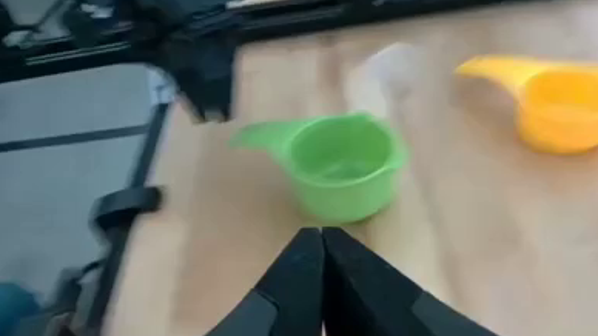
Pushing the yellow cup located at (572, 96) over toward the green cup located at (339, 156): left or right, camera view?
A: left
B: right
A
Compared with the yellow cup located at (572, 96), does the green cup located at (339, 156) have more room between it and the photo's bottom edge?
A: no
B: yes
A
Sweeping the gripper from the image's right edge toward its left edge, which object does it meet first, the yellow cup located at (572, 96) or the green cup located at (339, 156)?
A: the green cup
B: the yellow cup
B
